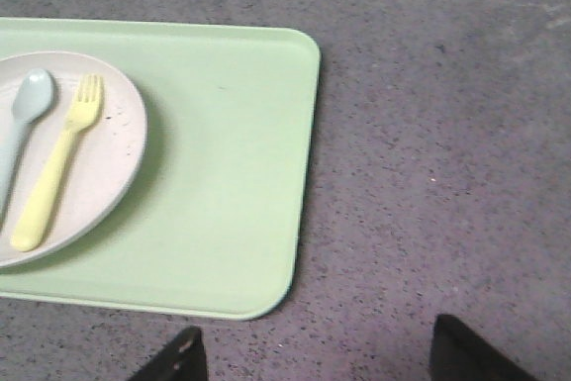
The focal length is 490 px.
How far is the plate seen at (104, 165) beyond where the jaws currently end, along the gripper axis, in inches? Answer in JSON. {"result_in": 10.7}
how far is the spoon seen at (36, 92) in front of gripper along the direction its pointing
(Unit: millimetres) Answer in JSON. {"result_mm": 318}
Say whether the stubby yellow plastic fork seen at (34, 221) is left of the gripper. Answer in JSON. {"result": true}
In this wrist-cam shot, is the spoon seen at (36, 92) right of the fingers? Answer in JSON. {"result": false}
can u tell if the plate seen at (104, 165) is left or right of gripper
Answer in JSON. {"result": "left"}
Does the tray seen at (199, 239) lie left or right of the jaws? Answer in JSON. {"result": "left"}
